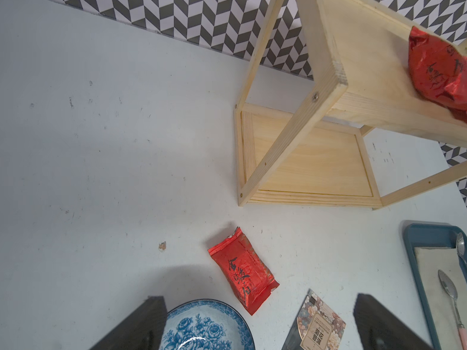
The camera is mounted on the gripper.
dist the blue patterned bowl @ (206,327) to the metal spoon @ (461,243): 60.5 centimeters
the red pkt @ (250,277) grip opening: 5.0 centimeters
